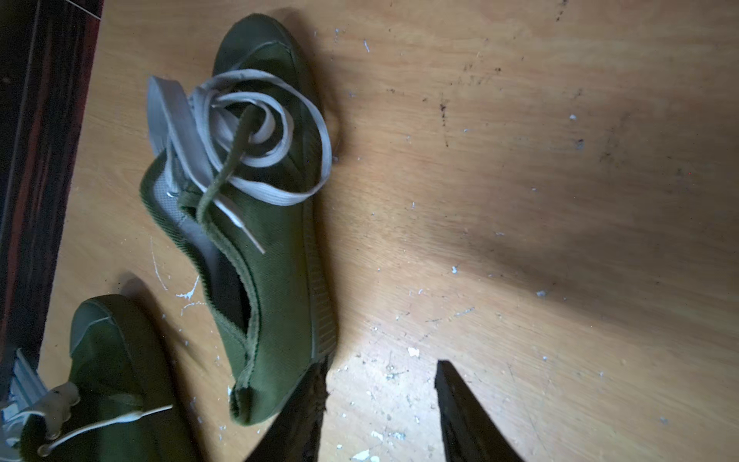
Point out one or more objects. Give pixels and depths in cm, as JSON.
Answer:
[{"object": "shoe", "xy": [280, 260], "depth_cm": 14.8}]

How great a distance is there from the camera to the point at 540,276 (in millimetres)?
139

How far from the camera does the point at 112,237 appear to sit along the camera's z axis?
12.93 inches

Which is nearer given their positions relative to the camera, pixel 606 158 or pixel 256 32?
pixel 606 158

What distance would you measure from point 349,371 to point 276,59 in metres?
0.212

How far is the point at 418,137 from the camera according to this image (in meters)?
0.169

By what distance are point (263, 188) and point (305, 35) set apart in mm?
145

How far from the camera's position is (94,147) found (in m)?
0.358

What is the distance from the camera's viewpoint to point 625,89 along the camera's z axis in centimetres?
12.7

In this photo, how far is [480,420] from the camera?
6.7cm

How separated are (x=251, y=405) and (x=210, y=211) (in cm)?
10.1

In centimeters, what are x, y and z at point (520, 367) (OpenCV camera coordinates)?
(8.2, 7.0, 14.2)

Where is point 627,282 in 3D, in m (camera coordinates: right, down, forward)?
(0.123, 0.024, 0.125)

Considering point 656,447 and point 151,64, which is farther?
point 151,64

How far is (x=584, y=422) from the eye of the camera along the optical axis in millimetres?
130

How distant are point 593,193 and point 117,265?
0.473 m

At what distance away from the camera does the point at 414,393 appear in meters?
0.165

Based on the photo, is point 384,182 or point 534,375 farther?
point 384,182
